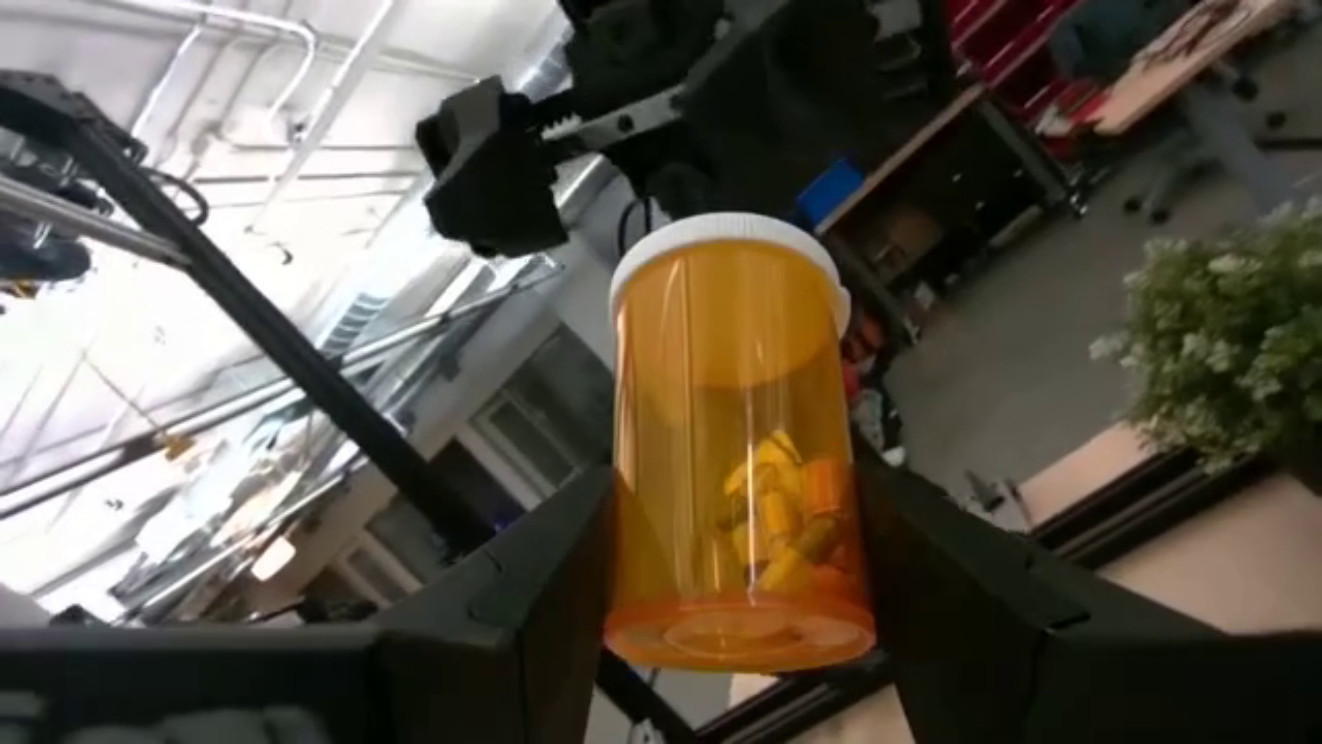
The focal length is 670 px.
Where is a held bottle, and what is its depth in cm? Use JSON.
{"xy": [732, 463], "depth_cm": 9.2}
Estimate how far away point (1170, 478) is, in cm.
57.8
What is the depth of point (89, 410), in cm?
330.3
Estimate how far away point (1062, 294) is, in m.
3.15
